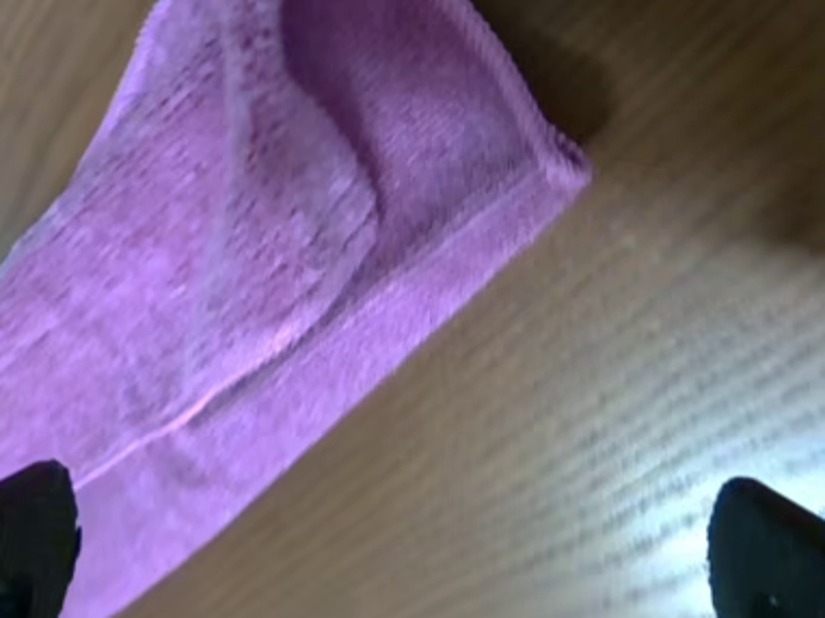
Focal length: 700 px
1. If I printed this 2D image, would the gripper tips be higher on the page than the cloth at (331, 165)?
No.
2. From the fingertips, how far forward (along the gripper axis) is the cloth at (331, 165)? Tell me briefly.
78 millimetres from the fingertips.
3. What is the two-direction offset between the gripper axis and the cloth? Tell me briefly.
It needs 13 millimetres to the left and 28 millimetres up.
